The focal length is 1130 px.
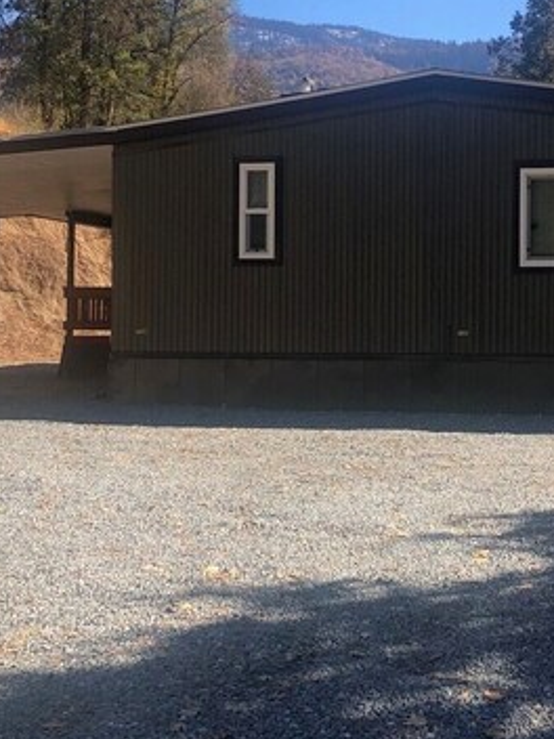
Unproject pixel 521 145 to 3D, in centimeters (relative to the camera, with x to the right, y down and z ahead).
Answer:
(263, -240, 1190)

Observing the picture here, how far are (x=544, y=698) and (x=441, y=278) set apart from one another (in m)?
9.03

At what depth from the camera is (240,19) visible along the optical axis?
36.2 metres

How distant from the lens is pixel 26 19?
30.8 m

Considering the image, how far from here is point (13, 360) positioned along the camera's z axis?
2338 cm

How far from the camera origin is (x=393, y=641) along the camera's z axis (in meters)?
3.98

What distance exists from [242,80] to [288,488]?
128 ft

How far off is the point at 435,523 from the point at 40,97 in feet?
90.0

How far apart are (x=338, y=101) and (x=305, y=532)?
24.9 ft

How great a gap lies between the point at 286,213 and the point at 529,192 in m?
2.72

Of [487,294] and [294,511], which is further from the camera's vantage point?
[487,294]

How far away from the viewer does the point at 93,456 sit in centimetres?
872

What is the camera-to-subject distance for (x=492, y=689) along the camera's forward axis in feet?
11.5

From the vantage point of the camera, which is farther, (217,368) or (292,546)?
(217,368)

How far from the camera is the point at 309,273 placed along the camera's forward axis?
1263 cm

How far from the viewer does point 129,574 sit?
5048 millimetres

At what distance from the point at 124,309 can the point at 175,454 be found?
4777mm

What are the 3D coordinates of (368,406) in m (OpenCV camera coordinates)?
(1.01, 0.40, 12.45)

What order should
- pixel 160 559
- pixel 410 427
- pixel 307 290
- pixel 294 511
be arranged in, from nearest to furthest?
pixel 160 559 → pixel 294 511 → pixel 410 427 → pixel 307 290

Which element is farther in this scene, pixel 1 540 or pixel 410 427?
pixel 410 427

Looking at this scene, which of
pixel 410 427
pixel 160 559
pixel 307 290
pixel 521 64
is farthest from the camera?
pixel 521 64

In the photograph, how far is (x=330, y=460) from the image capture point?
8.46 metres

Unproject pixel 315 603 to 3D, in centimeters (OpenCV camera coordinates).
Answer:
(16, 92, 449)
